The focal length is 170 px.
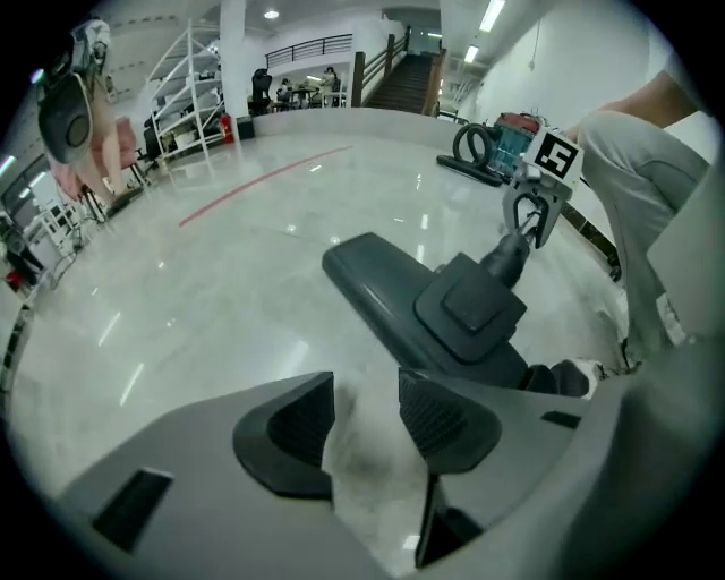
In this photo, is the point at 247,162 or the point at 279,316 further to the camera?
the point at 247,162

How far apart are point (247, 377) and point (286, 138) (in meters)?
1.779

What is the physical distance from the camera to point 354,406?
0.106 metres

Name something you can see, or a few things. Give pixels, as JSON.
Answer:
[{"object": "nozzle", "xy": [436, 300]}]

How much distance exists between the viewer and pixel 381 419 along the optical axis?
101mm

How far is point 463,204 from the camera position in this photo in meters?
0.362

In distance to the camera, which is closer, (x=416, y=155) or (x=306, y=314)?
(x=306, y=314)

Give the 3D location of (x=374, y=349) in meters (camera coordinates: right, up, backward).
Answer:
(0.008, -0.050, -0.134)

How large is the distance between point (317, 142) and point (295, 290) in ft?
3.929

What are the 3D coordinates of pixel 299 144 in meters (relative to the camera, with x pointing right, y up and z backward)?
(-0.392, 0.875, -0.824)

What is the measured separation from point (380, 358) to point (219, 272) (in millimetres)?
206

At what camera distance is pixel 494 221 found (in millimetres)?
328

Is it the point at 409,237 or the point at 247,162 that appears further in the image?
the point at 247,162

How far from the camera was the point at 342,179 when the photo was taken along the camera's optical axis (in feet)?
1.251

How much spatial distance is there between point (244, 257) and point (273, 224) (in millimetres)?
77

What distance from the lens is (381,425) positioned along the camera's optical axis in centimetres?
9.9

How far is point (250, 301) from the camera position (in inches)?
5.92

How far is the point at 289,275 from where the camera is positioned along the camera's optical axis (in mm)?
175
